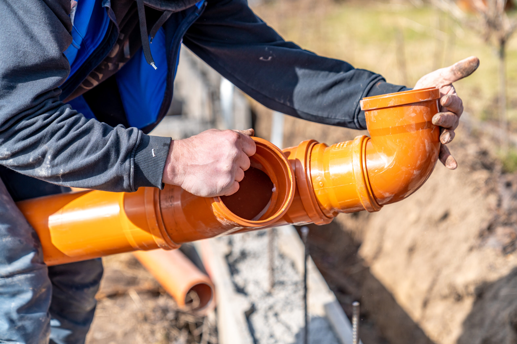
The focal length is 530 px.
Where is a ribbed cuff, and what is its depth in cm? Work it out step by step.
Location: (150, 161)
Endpoints: (145, 185), (156, 136)
Size in pixels = sqrt((156 - 145)^2 + (185 - 136)^2) = 50 px
Actual size: about 7.5 cm
Distance from the camera = focal length * actual size / size in pixels = 530 * 7.5 / 50 = 79.5 cm
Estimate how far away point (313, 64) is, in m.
1.016
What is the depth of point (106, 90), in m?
1.036
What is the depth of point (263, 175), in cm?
94.6
